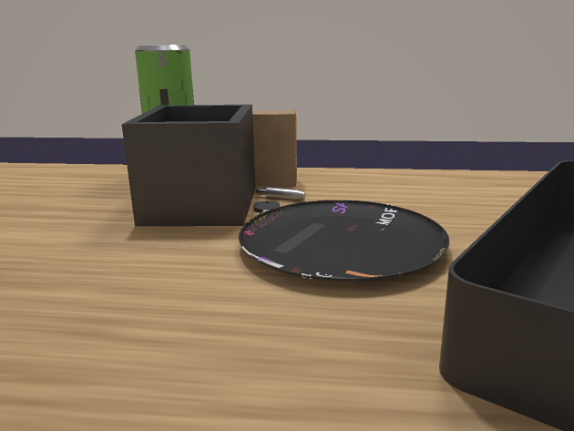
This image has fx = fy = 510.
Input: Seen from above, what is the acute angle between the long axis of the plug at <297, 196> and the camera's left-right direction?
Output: 20 degrees
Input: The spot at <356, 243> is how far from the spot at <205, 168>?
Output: 12.9 centimetres
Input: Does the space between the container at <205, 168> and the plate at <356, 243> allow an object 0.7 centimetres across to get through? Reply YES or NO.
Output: YES
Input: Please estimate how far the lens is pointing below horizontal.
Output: 20 degrees
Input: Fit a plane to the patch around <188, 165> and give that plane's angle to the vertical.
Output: 0 degrees
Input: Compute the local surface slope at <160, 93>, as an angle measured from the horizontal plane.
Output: 90 degrees
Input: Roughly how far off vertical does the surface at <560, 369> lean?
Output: 0 degrees
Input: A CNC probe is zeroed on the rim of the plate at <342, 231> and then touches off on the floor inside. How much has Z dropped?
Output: 0.8 centimetres
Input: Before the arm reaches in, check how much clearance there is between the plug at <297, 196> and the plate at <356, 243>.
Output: 2.9 centimetres
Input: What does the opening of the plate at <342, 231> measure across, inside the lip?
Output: 14.4 centimetres
